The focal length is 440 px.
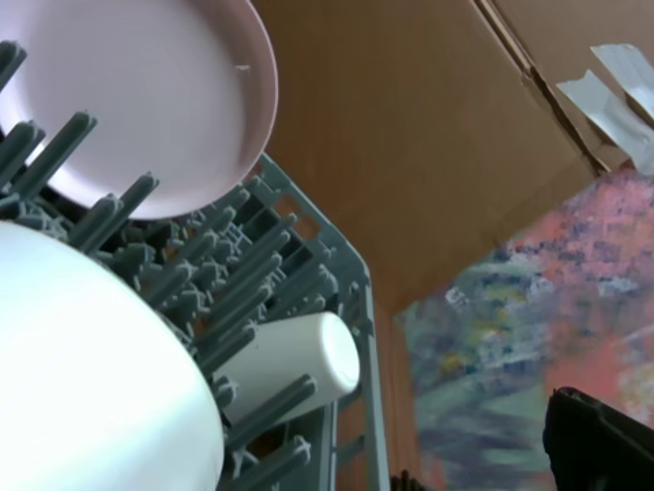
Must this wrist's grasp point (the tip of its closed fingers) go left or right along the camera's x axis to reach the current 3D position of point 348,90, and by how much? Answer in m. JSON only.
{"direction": "right", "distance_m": 0.034}

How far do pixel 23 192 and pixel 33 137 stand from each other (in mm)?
80

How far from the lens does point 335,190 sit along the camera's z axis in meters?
0.792

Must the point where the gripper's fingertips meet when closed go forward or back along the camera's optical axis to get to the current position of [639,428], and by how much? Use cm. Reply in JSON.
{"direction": "back", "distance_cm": 2.5}

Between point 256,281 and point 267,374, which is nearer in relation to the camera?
point 267,374

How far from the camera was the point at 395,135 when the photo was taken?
74.9 centimetres

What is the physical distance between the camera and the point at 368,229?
810mm

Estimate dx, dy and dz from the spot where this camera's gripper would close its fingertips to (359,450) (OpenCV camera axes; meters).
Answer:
(0.019, 0.097, 0.185)

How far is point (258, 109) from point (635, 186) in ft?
2.320

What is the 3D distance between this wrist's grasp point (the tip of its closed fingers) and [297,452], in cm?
15.1

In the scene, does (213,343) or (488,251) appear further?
(488,251)

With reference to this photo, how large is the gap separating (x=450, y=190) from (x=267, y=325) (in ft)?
1.789

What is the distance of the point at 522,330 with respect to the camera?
84.3cm

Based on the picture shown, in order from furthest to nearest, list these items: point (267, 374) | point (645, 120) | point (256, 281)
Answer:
point (645, 120) → point (256, 281) → point (267, 374)

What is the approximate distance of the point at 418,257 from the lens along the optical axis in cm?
81.7

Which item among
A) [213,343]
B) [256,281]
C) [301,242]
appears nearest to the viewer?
[213,343]

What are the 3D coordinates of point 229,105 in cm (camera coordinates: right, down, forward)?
(-7.2, -10.4, 33.0)

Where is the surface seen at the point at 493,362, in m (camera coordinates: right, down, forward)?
(0.332, 0.232, 0.870)

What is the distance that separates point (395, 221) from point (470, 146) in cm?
18.0

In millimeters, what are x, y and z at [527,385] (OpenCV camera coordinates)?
(405, 282, 878)

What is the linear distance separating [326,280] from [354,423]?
0.664 ft

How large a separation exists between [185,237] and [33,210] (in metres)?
0.147

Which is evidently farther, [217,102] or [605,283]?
[605,283]

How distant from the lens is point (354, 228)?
811 mm

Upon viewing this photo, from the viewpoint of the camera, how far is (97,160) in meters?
0.308

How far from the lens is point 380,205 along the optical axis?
79.2cm

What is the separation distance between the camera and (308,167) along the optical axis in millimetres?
783
